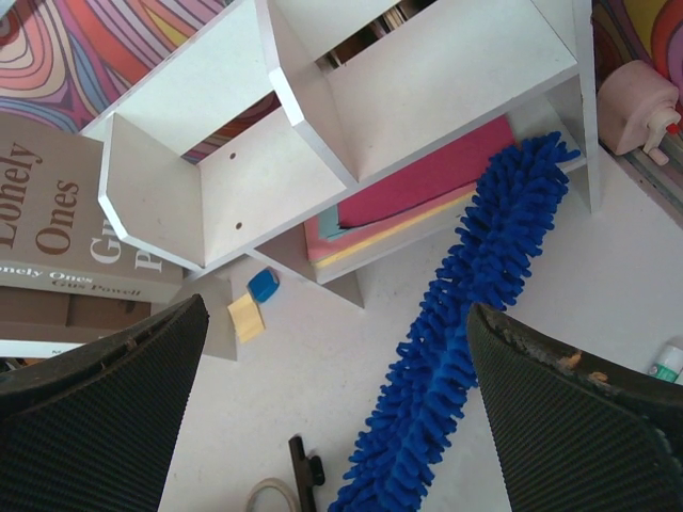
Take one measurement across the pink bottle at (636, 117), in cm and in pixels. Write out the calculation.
Real size ~ 9.6 cm
Edges: (628, 153), (648, 65)
Size in pixels = sqrt((648 - 628)**2 + (153 - 65)**2) = 90 px
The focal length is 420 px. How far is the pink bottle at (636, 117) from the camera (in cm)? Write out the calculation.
Depth = focal length * real size / size in pixels = 420 * 9.6 / 90 = 44.8 cm
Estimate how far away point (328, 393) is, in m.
0.59
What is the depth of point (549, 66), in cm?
30.6
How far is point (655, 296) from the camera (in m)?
0.43
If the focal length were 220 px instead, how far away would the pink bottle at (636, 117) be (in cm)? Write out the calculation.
Depth = focal length * real size / size in pixels = 220 * 9.6 / 90 = 23.5 cm
